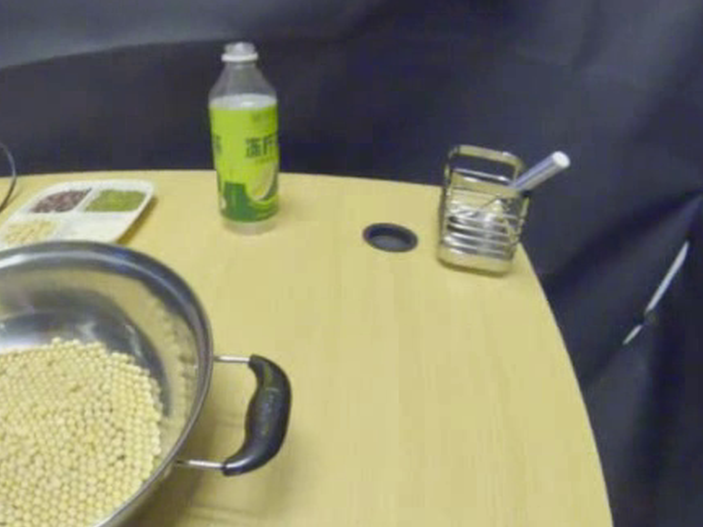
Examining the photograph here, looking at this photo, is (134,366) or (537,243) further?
(537,243)

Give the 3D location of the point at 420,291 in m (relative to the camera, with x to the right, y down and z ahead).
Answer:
(0.062, 0.027, 0.466)

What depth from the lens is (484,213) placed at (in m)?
0.487

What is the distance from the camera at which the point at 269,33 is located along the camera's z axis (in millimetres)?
660

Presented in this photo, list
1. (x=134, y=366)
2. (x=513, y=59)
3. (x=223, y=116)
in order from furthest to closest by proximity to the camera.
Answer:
(x=513, y=59), (x=223, y=116), (x=134, y=366)

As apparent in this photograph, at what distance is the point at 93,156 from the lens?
2.357 ft

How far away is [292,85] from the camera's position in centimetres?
70.2

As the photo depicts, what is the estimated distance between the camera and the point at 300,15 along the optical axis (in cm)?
65.0

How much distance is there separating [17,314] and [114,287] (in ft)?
0.296

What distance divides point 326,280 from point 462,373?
0.514 ft

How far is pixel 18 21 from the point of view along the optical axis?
1.902 feet

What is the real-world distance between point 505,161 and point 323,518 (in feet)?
1.307

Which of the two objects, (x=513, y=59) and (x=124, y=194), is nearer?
(x=124, y=194)

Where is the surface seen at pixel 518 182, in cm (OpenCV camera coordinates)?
(15.1, -8.6, 45.1)

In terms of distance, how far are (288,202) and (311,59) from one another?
0.262 m

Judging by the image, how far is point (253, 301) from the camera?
1.416 feet

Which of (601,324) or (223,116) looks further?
(601,324)

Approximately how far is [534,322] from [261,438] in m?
0.305

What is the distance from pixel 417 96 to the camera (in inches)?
28.28

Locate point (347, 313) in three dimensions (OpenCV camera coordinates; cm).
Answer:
(-0.3, 4.6, 42.9)

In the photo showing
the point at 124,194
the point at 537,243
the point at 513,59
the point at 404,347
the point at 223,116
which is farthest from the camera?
the point at 537,243

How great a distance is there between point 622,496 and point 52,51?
3.804 feet

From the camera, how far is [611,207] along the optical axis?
79.5 cm
